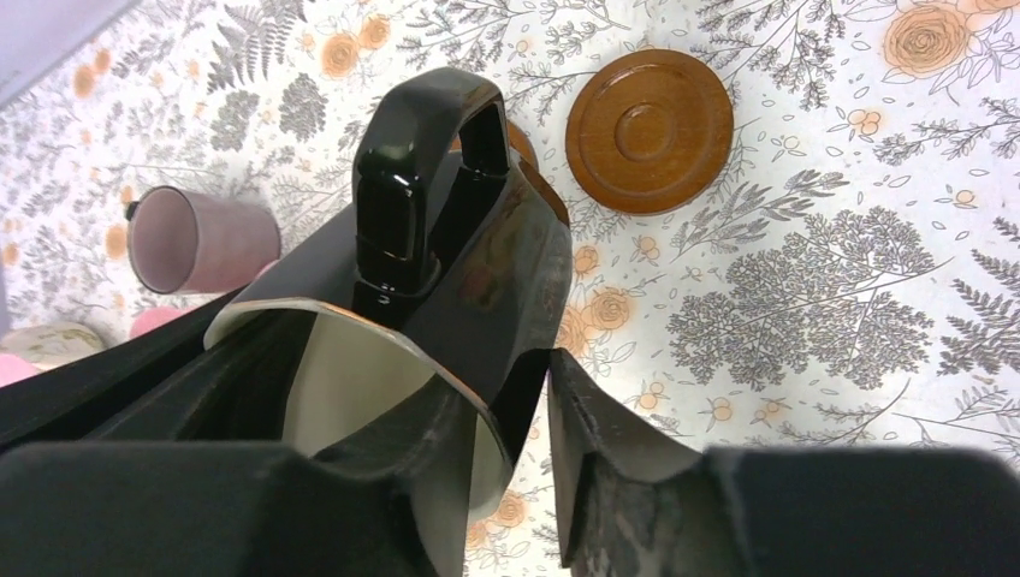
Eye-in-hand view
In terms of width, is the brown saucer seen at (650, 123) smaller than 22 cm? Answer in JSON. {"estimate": true}
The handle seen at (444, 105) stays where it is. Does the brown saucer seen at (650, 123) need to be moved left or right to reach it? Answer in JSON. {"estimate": "left"}
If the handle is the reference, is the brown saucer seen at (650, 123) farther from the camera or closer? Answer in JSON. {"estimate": "farther"}
